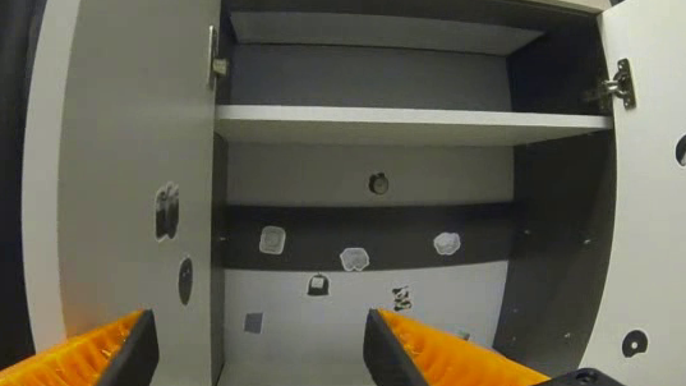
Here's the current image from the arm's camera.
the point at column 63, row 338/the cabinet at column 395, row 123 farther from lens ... cabinet at column 395, row 123
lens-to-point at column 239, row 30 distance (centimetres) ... 53.9
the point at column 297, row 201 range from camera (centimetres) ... 63.2
